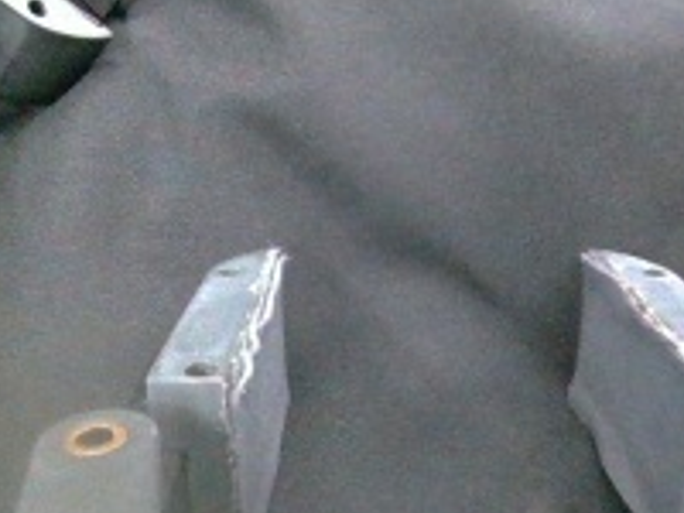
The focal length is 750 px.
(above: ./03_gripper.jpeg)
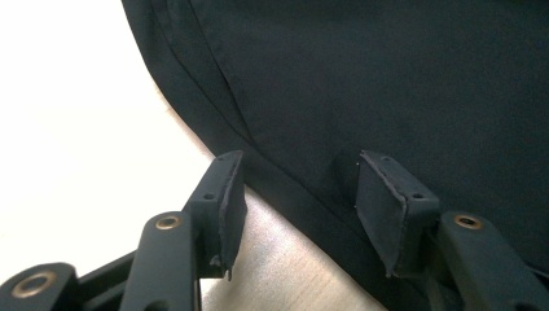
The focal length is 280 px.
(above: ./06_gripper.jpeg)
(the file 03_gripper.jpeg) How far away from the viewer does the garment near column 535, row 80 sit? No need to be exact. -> approximately 15cm
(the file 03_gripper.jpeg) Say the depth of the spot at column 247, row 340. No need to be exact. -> approximately 8cm
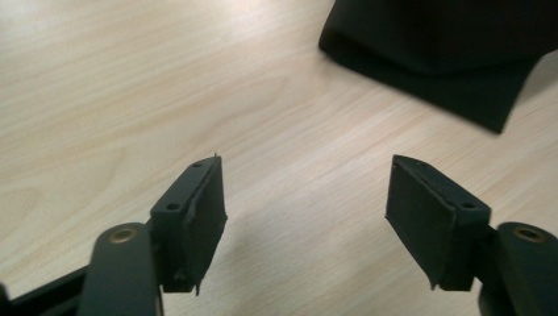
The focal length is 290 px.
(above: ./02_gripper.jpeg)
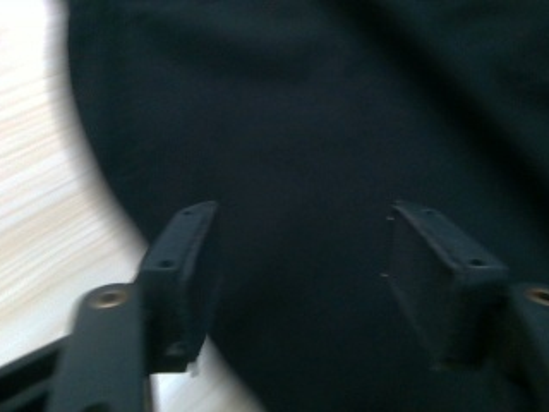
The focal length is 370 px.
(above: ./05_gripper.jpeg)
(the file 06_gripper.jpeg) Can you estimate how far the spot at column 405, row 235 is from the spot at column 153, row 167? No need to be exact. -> approximately 12cm
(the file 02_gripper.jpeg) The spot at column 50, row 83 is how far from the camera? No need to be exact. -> approximately 17cm
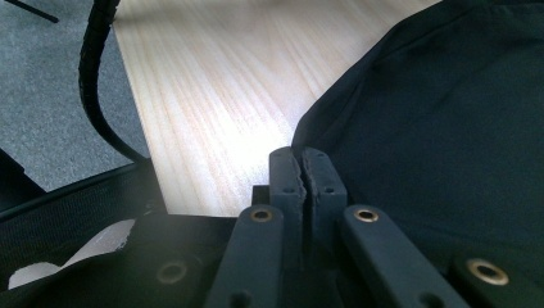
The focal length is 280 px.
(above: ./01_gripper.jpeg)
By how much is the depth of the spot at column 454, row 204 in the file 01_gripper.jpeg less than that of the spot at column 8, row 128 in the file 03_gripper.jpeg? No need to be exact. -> 4cm
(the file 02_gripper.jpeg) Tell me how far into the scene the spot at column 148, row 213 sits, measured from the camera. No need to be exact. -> approximately 13cm
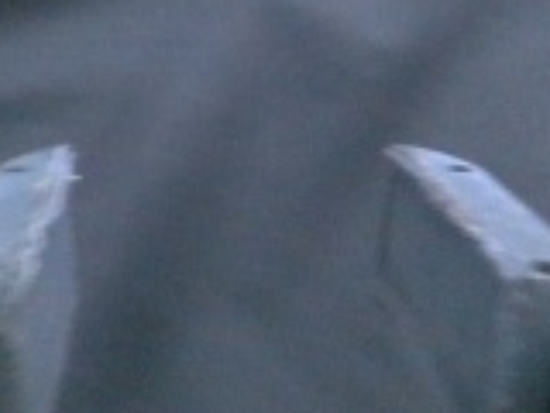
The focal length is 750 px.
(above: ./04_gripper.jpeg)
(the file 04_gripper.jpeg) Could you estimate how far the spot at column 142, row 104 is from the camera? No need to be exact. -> approximately 21cm
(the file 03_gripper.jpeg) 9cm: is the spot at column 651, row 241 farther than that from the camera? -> yes
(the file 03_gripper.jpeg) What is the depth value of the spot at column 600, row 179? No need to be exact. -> approximately 14cm
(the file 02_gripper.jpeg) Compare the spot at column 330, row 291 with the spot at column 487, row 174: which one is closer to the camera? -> the spot at column 330, row 291
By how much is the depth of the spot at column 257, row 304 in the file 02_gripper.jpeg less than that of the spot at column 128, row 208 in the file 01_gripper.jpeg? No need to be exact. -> 15cm
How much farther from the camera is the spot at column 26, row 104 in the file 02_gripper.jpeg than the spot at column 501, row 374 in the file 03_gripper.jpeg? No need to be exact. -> 4cm
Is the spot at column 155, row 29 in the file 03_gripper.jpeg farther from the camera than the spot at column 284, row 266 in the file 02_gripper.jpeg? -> yes
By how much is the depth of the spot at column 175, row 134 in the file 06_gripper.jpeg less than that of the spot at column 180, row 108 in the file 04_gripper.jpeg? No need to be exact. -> 7cm
